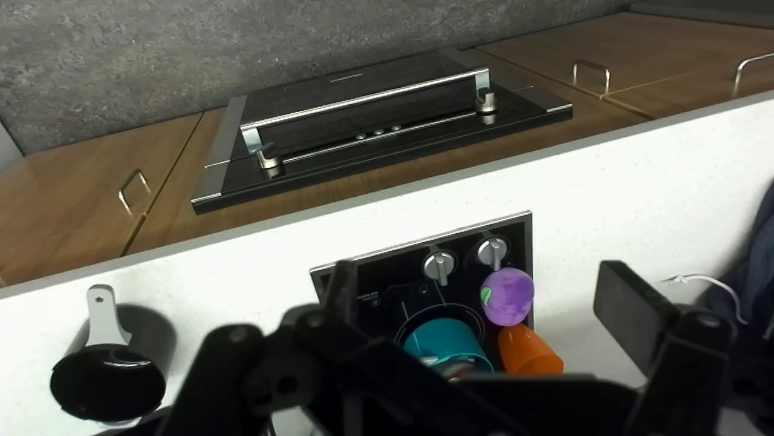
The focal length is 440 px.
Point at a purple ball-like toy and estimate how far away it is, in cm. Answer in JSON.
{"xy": [509, 285], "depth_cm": 56.4}
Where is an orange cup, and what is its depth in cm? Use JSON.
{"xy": [530, 359], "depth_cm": 59.8}
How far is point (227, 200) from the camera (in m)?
0.652
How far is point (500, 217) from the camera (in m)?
0.572
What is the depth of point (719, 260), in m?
0.701
